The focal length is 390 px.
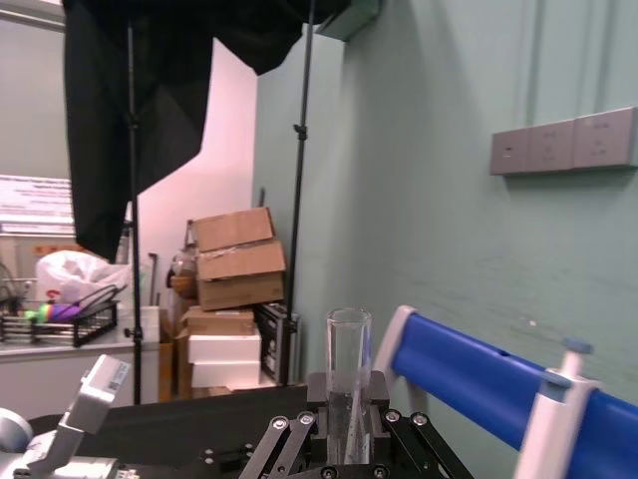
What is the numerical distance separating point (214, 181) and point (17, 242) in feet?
4.211

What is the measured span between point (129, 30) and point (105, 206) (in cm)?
47.0

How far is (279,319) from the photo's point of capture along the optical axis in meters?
1.759

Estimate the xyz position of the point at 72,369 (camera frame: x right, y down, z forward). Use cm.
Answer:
(-71.7, 35.4, 111.3)

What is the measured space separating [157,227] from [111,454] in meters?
2.168

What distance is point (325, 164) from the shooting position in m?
1.639

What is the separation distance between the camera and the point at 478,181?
2.930ft

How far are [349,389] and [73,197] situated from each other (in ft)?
3.585

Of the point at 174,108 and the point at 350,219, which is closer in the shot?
the point at 174,108

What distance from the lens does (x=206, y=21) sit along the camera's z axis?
3.614 ft

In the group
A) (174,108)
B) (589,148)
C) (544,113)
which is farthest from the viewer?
(174,108)

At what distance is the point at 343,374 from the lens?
0.151 metres

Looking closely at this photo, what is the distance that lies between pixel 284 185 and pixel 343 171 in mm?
690

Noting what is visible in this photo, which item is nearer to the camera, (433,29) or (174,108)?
(433,29)

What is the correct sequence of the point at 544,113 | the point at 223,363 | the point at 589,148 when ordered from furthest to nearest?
1. the point at 223,363
2. the point at 544,113
3. the point at 589,148

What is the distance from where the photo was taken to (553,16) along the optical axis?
28.98 inches

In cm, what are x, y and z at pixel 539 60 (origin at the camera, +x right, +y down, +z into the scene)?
(42.3, -36.2, 75.9)

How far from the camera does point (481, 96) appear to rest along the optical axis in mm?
890

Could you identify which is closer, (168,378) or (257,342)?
(257,342)

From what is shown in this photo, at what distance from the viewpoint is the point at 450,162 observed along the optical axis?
979 millimetres

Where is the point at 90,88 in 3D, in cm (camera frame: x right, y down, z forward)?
(-59.5, -40.3, 99.5)

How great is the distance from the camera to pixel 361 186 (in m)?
1.376

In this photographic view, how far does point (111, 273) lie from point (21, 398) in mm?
451
